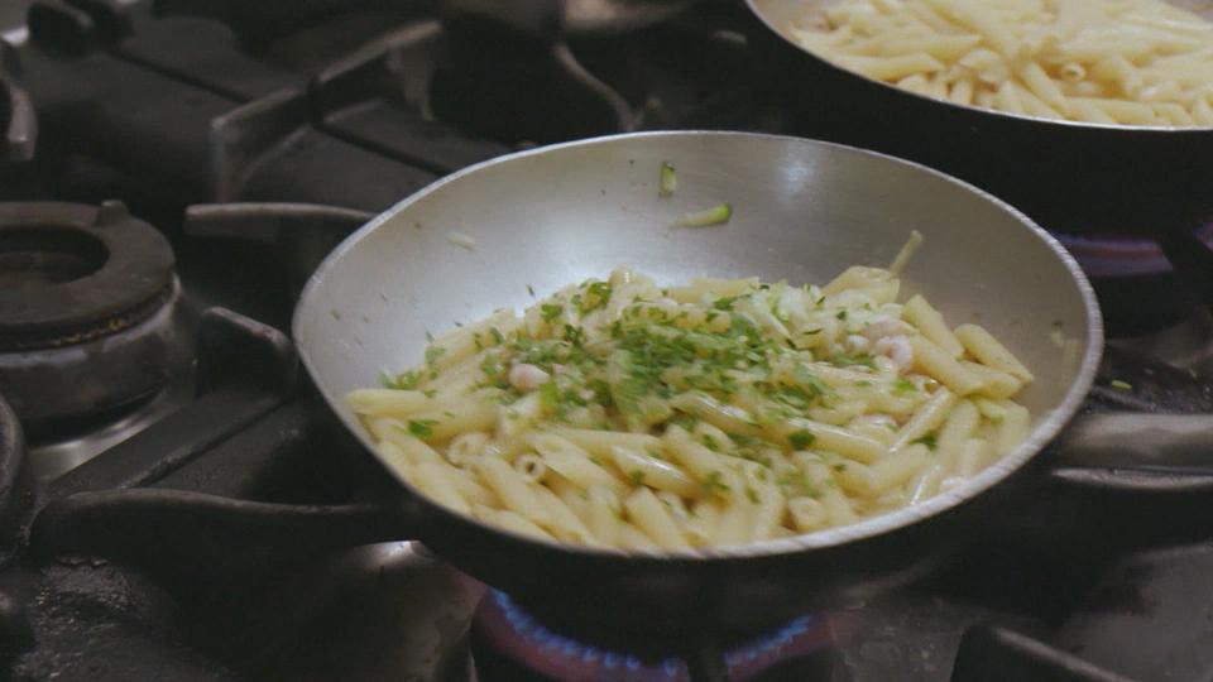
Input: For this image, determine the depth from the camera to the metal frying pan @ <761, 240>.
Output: 765 mm.
